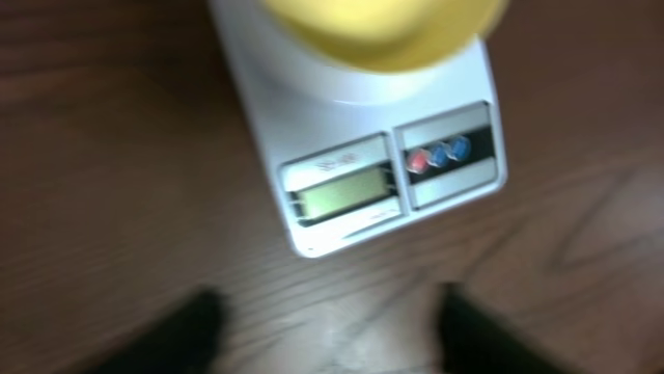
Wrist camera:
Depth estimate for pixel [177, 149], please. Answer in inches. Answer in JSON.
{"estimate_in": 7.8}
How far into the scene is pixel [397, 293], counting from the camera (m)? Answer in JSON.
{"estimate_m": 0.236}
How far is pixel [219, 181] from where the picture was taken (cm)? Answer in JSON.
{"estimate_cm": 20.4}
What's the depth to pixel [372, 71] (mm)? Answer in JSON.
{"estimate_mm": 144}
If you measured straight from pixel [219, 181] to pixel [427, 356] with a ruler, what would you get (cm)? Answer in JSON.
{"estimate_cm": 19.3}
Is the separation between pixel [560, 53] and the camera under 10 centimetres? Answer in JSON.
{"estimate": false}
